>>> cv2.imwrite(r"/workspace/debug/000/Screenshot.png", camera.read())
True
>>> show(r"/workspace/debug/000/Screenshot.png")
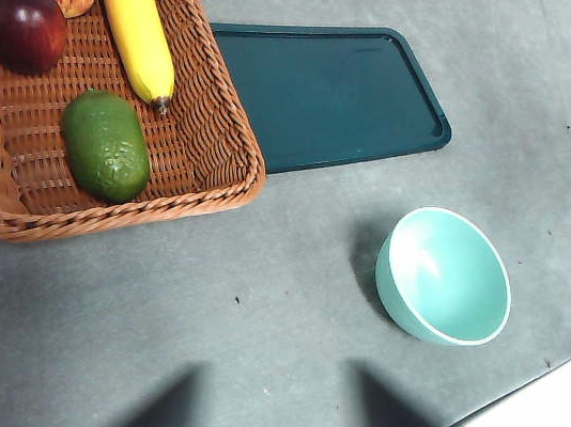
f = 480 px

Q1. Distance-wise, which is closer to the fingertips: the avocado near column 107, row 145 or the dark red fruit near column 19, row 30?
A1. The nearer one: the avocado.

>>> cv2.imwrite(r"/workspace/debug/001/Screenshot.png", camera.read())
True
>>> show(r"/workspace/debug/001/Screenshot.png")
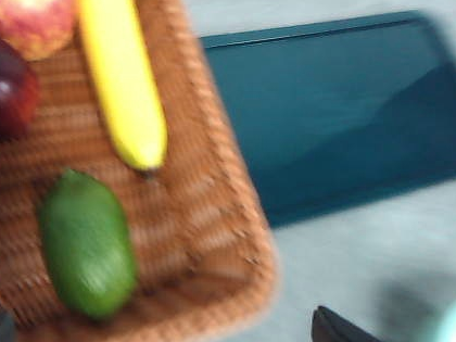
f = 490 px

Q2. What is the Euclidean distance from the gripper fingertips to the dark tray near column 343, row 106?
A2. Distance is 339 mm.

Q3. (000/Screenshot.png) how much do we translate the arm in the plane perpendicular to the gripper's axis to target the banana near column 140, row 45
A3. That's 107 mm to the left and 92 mm up.

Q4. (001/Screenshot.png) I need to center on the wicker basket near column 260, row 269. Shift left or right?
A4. The wicker basket near column 260, row 269? right.

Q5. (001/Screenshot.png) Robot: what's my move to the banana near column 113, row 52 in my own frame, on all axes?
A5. 34 mm to the left, 52 mm up and 224 mm forward to get there.

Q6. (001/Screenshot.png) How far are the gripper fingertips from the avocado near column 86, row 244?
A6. That's about 147 mm.

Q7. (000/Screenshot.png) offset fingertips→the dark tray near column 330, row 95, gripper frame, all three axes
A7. Looks like 52 mm to the right, 52 mm up and 425 mm forward.

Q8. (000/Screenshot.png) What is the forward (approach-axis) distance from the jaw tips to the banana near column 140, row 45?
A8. 303 mm from the fingertips.

